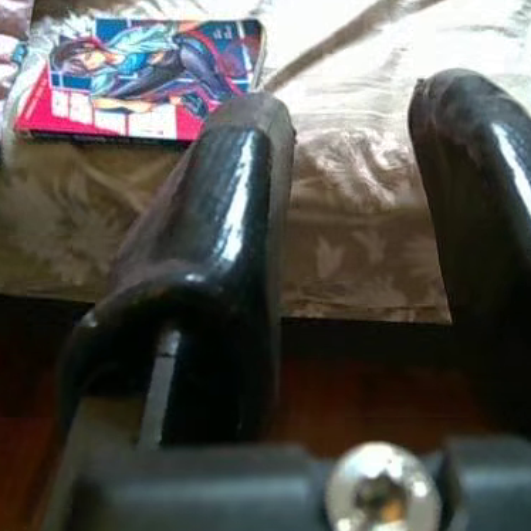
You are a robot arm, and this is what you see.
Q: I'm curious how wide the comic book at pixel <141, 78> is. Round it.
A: About 8 in, judging by the image.
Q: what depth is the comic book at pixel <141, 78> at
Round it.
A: Depth: 21 in.
